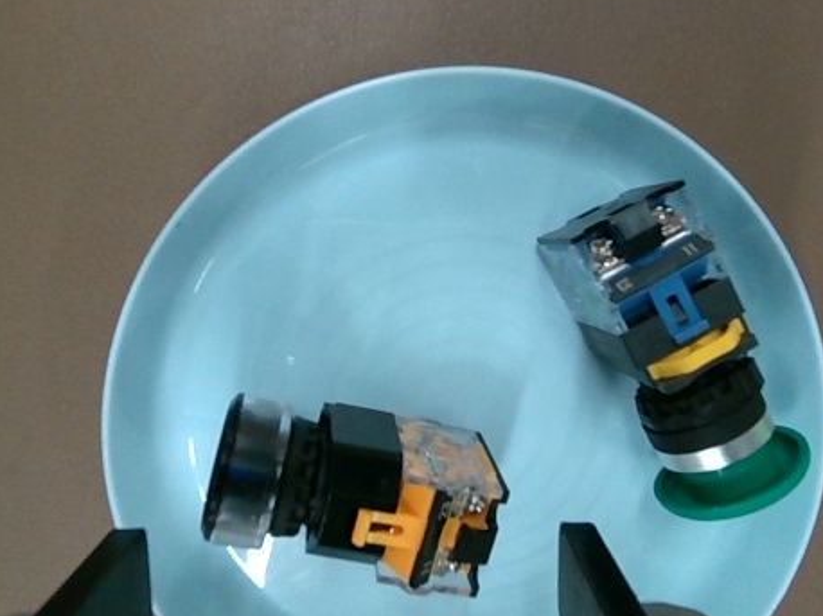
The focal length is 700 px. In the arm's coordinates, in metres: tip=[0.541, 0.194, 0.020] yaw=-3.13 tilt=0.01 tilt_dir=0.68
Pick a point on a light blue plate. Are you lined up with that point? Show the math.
Light blue plate: pixel (353, 263)
Where the gripper would land: (357, 542)
Gap right in the image ≈ -0.001 m
Gap up in the image ≈ 0.064 m
Image right, in the arm's axes = (cos(yaw), sin(yaw)) = (cos(-3.13), sin(-3.13)) = (-1.000, -0.012)
Image up, in the arm's axes = (-sin(yaw), cos(yaw)) = (0.012, -1.000)
Move = gap right × image right + gap up × image up = -0.001 × (-1.000, -0.012) + 0.064 × (0.012, -1.000) = (0.002, -0.064) m
Goal = tip + move = (0.541, 0.194) + (0.002, -0.064) = (0.543, 0.130) m
Length of the move = √(0.002² + (-0.064)²) = 0.064 m
Lined up (within 0.02 m)? 0.064 ≥ 0.02, so no
